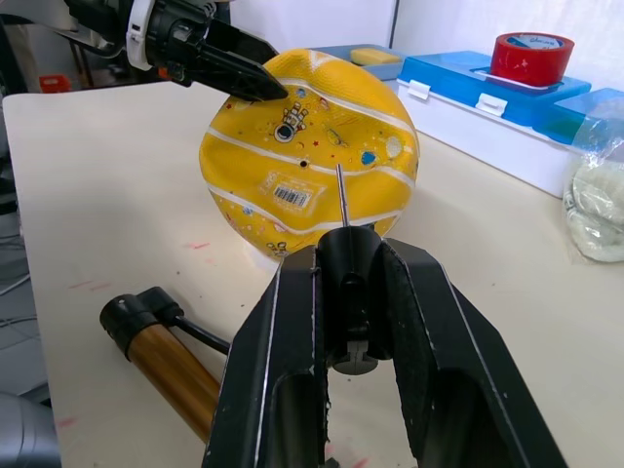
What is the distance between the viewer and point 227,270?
32.4 cm

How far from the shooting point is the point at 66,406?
0.732 feet

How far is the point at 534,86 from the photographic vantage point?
0.507 meters

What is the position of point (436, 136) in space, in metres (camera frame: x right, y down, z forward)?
(0.185, -0.140, 0.568)

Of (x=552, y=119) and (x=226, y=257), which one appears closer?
(x=226, y=257)

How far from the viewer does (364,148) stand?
0.925 feet

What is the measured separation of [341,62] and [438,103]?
0.317 meters

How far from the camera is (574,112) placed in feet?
1.379

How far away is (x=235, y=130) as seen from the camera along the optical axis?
0.299 meters

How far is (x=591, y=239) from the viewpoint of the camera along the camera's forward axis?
0.367 m

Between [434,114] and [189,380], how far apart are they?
0.493 m

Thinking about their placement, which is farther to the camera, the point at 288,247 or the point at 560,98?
the point at 560,98

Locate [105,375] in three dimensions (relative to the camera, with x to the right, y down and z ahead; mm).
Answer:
(-131, 92, 240)

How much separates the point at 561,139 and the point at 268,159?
1.135ft

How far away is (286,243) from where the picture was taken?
27.4 centimetres

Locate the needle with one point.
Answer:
(342, 200)

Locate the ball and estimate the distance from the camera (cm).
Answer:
(312, 156), 30.1 cm

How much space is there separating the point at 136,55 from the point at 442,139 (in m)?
0.432

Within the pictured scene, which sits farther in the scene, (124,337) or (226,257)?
(226,257)
